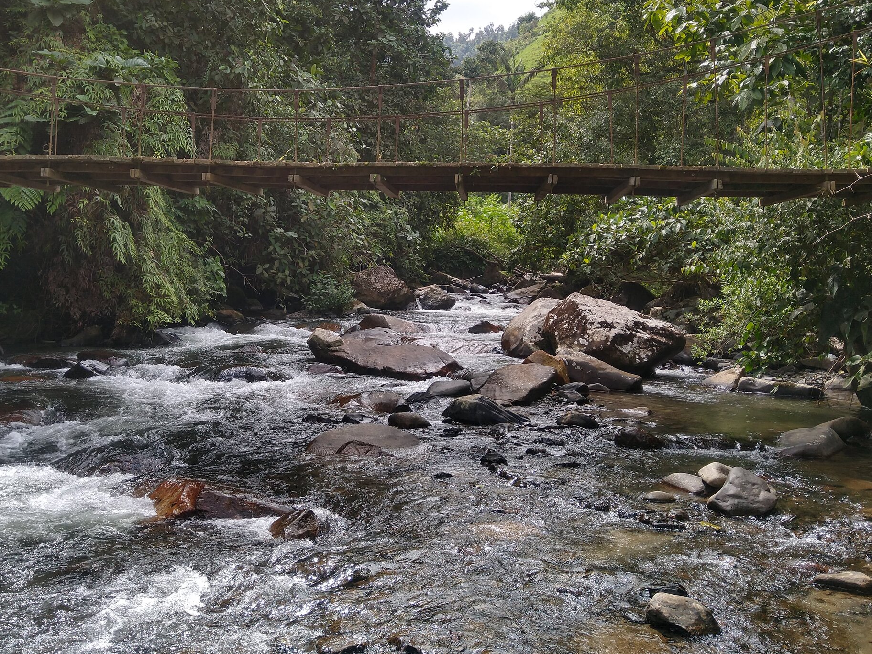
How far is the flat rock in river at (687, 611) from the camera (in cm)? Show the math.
Edges: (646, 611), (719, 627)
Physical span: about 30.4 cm
Span in the image = sqrt((719 - 646)^2 + (627 - 611)^2) = 75 px
Focal length: about 750 px
Depth = focal length * physical span / span in the image = 750 * 30.4 / 75 = 304.0 cm
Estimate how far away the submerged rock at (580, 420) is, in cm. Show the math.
Edges: (557, 419), (599, 423)
Physical span: about 35.7 cm
Span in the image = sqrt((599 - 557)^2 + (423 - 419)^2) = 42 px
Depth = focal length * physical span / span in the image = 750 * 35.7 / 42 = 637.5 cm
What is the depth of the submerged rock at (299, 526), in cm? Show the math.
Edges: (269, 527), (322, 525)
Physical span: about 28.8 cm
Span in the image = sqrt((322 - 269)^2 + (527 - 525)^2) = 53 px
Depth = focal length * physical span / span in the image = 750 * 28.8 / 53 = 407.5 cm
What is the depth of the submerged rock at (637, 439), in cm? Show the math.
Edges: (613, 437), (666, 441)
Physical span: about 39.3 cm
Span in the image = sqrt((666 - 613)^2 + (441 - 437)^2) = 53 px
Depth = focal length * physical span / span in the image = 750 * 39.3 / 53 = 556.1 cm
